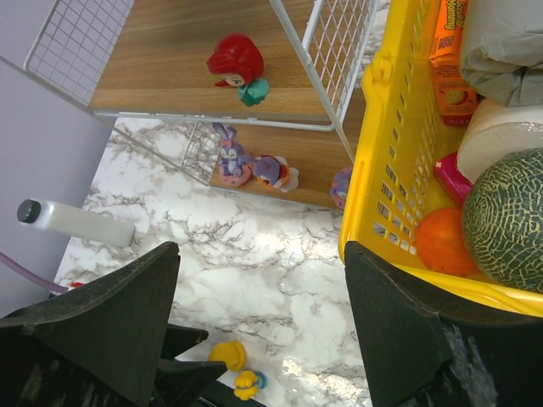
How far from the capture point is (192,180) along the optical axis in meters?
0.608

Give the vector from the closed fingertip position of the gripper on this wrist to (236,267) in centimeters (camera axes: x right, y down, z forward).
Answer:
(-5.2, 7.7, 36.8)

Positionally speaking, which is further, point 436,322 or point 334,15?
point 334,15

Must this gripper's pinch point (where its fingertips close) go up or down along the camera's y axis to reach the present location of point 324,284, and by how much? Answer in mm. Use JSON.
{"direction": "down", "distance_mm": 88}

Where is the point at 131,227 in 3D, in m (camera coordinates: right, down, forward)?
(-0.269, 0.042, 0.628)

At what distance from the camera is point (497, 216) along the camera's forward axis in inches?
9.75

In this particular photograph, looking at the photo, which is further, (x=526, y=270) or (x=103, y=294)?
(x=526, y=270)

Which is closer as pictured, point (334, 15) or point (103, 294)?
point (103, 294)

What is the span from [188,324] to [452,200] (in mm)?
419

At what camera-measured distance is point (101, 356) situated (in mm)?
82

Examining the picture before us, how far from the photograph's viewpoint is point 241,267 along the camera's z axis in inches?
20.21

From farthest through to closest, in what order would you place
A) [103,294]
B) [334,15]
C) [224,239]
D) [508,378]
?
[224,239]
[334,15]
[103,294]
[508,378]

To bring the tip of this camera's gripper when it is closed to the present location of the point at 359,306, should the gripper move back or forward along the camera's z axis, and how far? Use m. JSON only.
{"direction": "back", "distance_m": 0.027}

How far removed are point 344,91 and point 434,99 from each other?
0.665 feet

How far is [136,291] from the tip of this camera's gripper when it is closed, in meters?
0.060

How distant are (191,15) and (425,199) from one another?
33.3cm

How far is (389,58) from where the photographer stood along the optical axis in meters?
0.236

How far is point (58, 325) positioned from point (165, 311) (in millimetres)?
65

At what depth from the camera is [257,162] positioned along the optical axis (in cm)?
42.2

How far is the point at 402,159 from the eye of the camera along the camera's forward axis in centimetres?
28.3

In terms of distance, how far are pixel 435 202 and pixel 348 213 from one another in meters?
0.247

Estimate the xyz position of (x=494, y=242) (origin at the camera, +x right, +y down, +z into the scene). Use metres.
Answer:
(0.168, 0.029, 0.251)

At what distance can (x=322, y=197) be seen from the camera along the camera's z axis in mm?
476

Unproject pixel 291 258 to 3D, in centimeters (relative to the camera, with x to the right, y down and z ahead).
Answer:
(2.6, 7.7, 48.3)

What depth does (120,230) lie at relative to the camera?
0.605 meters

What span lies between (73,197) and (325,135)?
58.0cm

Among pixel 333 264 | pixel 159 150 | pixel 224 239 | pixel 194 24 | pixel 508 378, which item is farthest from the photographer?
pixel 159 150
